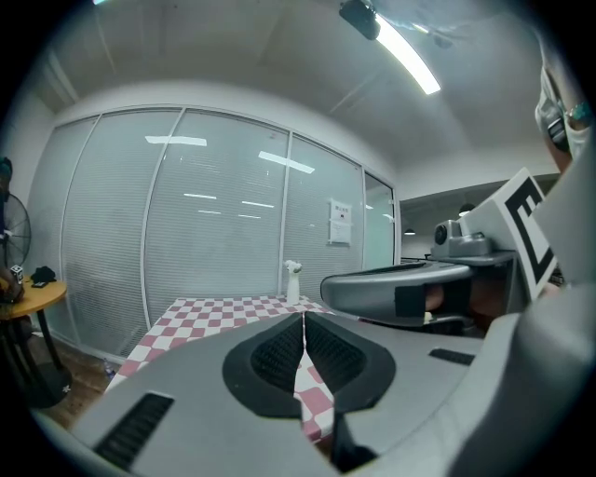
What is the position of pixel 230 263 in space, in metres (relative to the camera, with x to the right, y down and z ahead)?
(-0.521, 0.183, 1.003)

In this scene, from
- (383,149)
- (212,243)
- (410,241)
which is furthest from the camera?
(410,241)

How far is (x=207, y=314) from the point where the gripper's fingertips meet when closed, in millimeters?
847

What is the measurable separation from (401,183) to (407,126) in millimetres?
1019

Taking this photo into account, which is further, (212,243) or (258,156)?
(258,156)

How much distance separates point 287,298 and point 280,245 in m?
0.436

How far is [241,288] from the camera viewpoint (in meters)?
1.027

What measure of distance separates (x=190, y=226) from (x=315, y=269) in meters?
1.126

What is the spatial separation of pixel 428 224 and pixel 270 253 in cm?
645.5

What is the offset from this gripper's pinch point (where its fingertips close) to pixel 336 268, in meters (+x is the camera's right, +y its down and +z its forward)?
(0.397, 0.265, 1.354)

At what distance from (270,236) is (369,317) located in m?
1.114

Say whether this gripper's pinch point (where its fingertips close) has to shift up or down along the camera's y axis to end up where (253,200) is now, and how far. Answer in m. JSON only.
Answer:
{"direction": "up", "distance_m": 0.370}

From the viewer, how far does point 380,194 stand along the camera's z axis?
2.002 metres

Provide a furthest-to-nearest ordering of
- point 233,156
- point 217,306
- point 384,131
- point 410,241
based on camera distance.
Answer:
point 410,241 → point 384,131 → point 233,156 → point 217,306

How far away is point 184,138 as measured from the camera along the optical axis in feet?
2.724

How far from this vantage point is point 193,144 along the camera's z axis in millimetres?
869

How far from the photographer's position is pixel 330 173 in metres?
1.481

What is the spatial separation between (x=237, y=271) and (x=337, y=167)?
5.063 ft

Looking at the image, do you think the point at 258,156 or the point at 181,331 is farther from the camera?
the point at 258,156

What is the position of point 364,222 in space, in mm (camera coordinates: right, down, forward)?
(835, -217, 1686)

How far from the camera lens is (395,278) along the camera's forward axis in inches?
3.03

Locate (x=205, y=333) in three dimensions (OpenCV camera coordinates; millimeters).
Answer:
(-414, 420, 484)

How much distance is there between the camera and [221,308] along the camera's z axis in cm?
76.1

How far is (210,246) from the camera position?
0.944 metres

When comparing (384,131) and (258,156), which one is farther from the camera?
(384,131)

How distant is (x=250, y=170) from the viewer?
3.602 feet

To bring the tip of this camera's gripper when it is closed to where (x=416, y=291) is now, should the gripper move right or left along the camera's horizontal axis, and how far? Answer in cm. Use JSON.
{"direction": "right", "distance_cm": 6.0}
